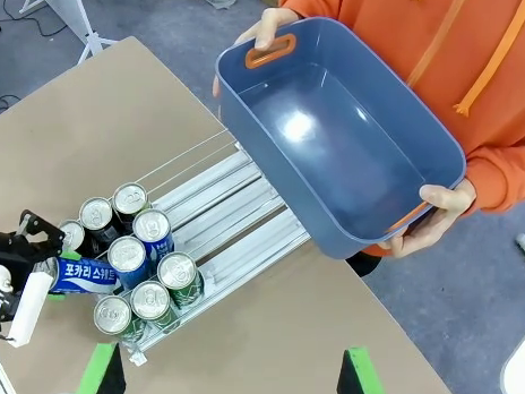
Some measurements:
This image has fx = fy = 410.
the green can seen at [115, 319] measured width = 46 mm
